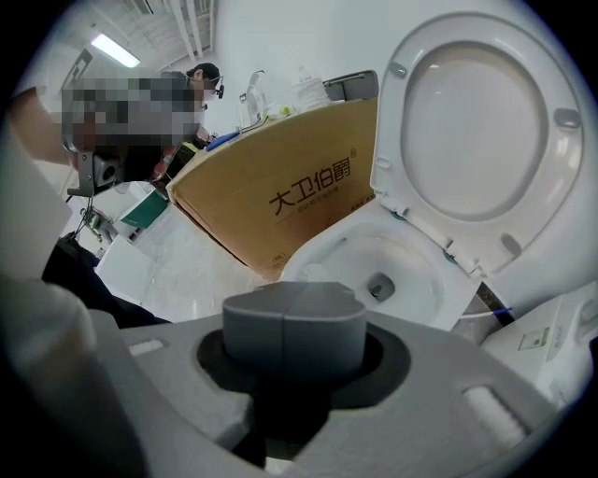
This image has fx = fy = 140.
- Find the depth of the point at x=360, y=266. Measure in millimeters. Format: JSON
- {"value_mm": 436}
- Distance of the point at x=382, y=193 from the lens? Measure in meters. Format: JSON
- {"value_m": 0.337}
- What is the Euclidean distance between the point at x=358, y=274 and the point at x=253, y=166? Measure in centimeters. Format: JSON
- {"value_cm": 46.7}
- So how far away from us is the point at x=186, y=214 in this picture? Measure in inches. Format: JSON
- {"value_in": 14.0}
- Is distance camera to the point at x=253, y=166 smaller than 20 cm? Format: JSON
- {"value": false}
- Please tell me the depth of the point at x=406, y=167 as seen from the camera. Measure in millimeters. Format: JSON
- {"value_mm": 241}
